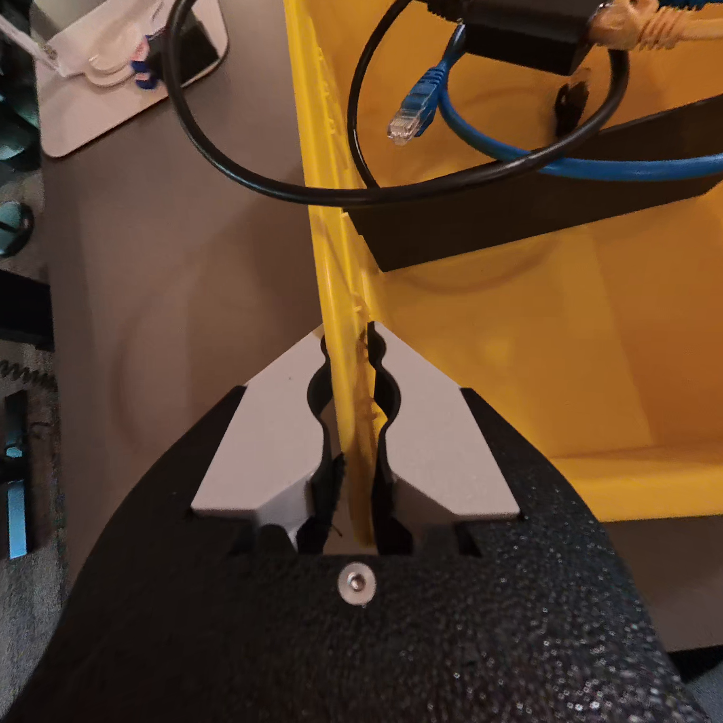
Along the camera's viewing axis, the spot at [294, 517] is 7.0 centimetres out.
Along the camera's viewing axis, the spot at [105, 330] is 27.6 centimetres out.
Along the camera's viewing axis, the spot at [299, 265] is 24.1 centimetres out.
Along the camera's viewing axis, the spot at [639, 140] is 13.7 centimetres out.
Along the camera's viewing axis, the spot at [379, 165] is 23.4 centimetres out.
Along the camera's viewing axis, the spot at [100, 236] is 29.6 centimetres out.
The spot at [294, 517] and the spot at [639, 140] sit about 19.3 centimetres from each other.
